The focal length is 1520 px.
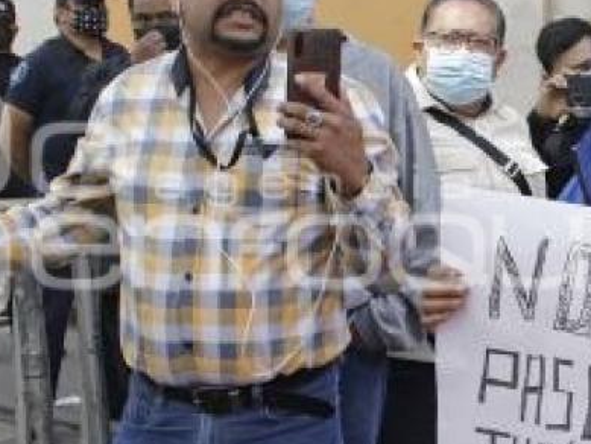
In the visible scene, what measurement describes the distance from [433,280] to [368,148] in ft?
1.66

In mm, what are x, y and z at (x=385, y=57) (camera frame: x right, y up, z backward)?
(236, 435, -4020)

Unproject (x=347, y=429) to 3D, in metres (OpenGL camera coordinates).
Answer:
(0.13, -0.53, -3.87)

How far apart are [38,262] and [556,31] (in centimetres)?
345

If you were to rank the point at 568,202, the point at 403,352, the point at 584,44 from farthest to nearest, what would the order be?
the point at 584,44 > the point at 403,352 > the point at 568,202

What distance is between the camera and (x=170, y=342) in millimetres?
3151

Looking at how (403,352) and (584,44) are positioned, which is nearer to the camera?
(403,352)

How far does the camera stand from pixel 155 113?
3.27 metres

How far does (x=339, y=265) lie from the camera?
3.22 metres

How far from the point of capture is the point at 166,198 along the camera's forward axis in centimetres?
319

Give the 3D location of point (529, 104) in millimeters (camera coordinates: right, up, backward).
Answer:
(1281, 647, -8427)

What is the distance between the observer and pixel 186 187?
3175mm

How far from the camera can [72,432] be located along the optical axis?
6935 millimetres

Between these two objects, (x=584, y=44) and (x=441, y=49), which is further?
(x=584, y=44)

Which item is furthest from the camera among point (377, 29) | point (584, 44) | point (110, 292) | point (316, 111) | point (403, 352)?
point (377, 29)

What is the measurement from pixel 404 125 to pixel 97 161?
0.94m

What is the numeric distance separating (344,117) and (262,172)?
0.95ft

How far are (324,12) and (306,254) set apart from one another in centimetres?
657

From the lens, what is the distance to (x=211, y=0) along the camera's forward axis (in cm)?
320

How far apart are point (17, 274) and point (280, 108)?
3.28ft

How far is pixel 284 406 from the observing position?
3181 mm

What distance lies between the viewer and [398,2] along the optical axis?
30.3 feet

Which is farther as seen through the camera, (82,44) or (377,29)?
(377,29)
